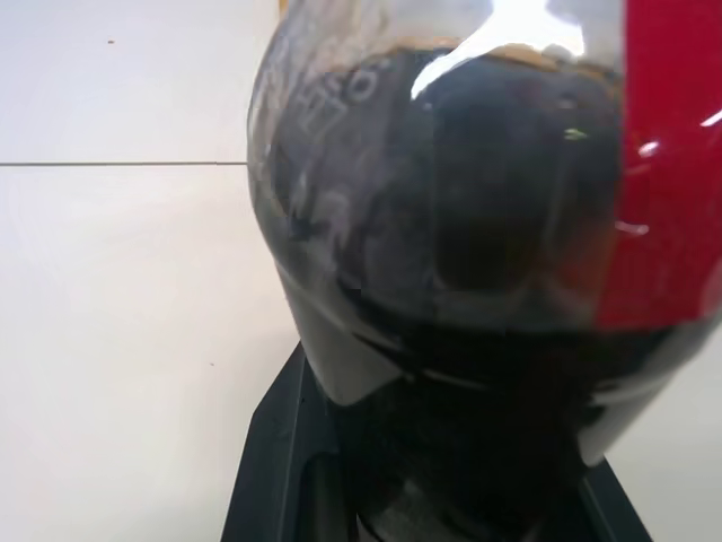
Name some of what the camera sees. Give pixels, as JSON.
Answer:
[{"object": "bottle", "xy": [451, 192]}]

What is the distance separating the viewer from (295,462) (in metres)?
0.061
